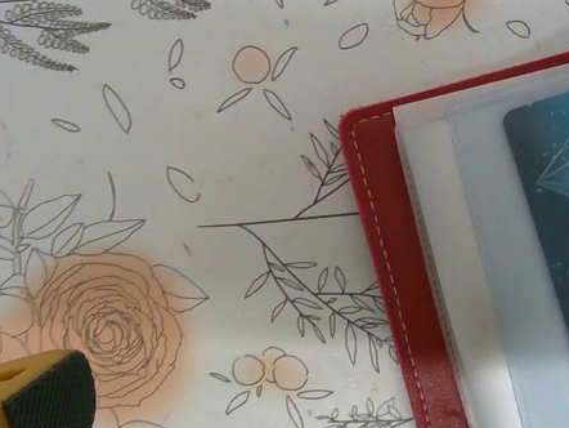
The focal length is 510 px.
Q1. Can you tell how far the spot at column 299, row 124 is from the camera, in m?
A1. Looks like 0.124 m.

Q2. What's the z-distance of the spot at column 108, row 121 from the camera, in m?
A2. Maybe 0.128 m.

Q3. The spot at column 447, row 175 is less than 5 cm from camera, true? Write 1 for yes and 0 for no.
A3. 0

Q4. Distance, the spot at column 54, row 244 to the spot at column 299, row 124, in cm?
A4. Somewhere around 6.9 cm.

